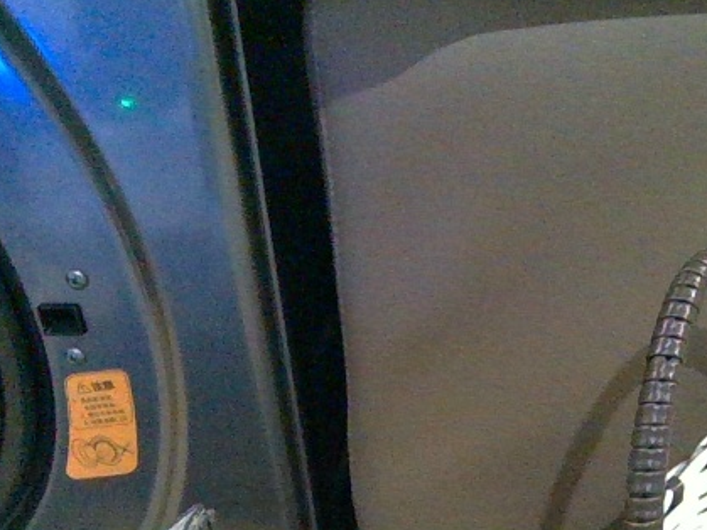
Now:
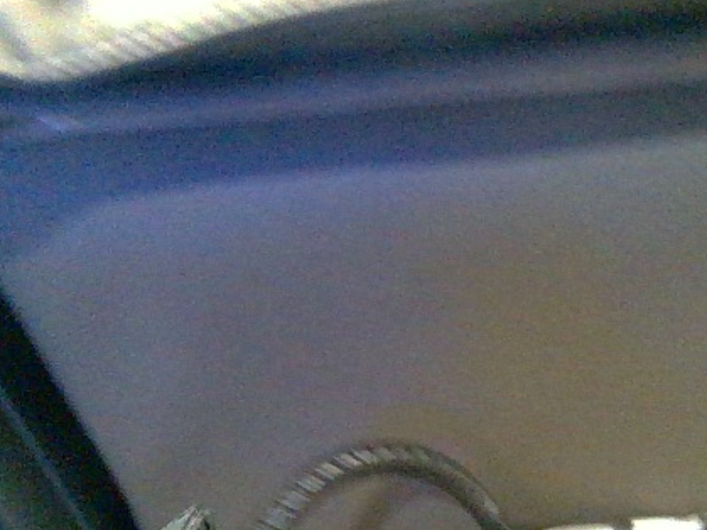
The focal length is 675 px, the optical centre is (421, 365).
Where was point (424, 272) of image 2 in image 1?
out of view
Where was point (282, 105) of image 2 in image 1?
out of view
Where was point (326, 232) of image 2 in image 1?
[675, 67]
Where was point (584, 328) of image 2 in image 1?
out of view
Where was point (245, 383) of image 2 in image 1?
[540, 231]
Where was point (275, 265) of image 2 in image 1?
[616, 100]
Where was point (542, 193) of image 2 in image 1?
out of view
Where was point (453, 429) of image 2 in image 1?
out of view
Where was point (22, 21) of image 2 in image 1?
out of view
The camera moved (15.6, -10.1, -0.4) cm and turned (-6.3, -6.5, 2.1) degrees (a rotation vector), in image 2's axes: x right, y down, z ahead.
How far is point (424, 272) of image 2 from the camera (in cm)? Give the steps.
Match in image 1: out of view, so can't triangulate
Estimated depth ≈ 24.3 cm
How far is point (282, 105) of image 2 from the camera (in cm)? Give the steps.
Match in image 1: out of view, so can't triangulate
Estimated depth ≈ 21.3 cm
